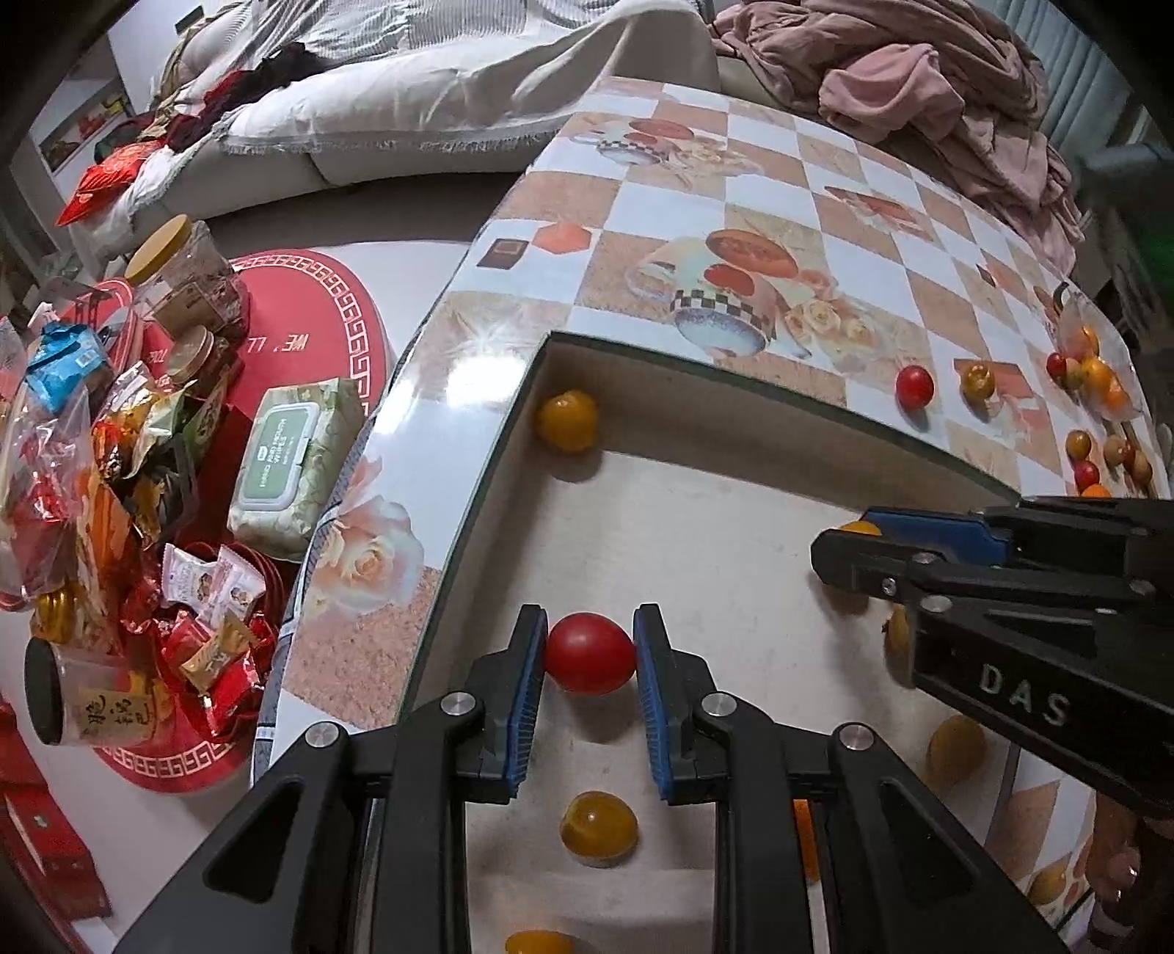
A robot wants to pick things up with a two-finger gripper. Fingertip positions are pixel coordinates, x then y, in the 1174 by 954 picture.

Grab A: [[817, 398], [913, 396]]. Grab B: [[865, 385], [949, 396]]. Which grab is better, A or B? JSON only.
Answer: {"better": "B", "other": "finger_hits_object"}

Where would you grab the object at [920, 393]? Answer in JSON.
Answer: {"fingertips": [[882, 360], [938, 423]]}

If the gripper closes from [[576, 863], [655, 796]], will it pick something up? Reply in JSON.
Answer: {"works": true}

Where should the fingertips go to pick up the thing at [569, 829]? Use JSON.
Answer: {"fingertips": [[525, 821], [670, 808]]}

